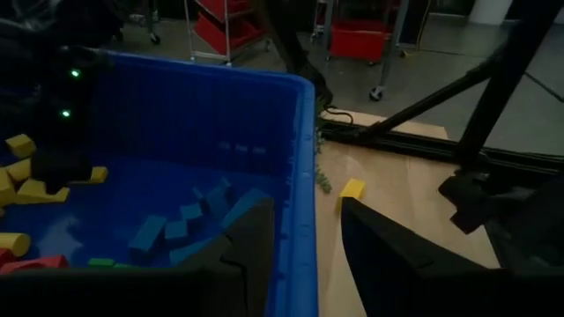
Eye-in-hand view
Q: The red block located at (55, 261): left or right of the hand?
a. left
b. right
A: a.
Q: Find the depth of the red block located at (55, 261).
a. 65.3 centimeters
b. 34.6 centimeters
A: b.
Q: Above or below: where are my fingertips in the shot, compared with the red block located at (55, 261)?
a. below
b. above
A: b.
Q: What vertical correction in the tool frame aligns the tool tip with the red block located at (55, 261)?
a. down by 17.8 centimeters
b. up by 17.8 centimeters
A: a.
